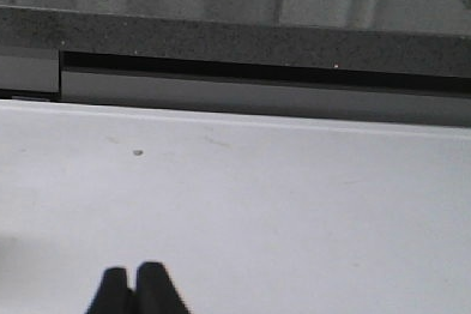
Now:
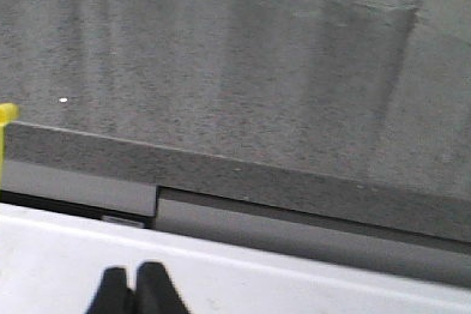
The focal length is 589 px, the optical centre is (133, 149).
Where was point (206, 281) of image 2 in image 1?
[107, 127]
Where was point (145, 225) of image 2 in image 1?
[51, 100]
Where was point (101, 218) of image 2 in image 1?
[11, 98]
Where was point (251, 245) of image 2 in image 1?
[146, 107]
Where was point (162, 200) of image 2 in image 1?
[65, 73]
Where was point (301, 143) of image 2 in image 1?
[177, 7]
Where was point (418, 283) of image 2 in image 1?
[285, 118]
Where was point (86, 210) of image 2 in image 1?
out of view
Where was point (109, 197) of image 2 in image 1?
[17, 75]
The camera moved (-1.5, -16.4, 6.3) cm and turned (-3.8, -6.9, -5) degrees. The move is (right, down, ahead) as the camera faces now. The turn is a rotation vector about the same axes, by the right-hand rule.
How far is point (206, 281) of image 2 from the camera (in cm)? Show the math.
In image 1: (107, 127)
Lens distortion: small
Without the rotation = (107, 127) rotated by (3.8, 6.9, 5) degrees = (182, 89)
Shift in y = 89 - 281 = -192 px
Pixels from centre = 89 - 149 = -60 px
Depth = (focal length · move down - pixels from centre · move ahead) / shift = (589 · (-16.4) - (-60) · 6.3) / (-192) = (-9659.6 - (-378)) / (-192) = -9281.6 / (-192) = 48.3 cm
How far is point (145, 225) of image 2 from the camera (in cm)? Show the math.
In image 1: (51, 100)
Lens distortion: small
Without the rotation = (51, 100) rotated by (3.8, 6.9, 5) degrees = (128, 57)
Shift in y = 57 - 225 = -168 px
Pixels from centre = 57 - 149 = -92 px
Depth = (focal length · move down - pixels from centre · move ahead) / shift = (589 · (-16.4) - (-92) · 6.3) / (-168) = (-9659.6 - (-579.6)) / (-168) = -9080 / (-168) = 54.0 cm
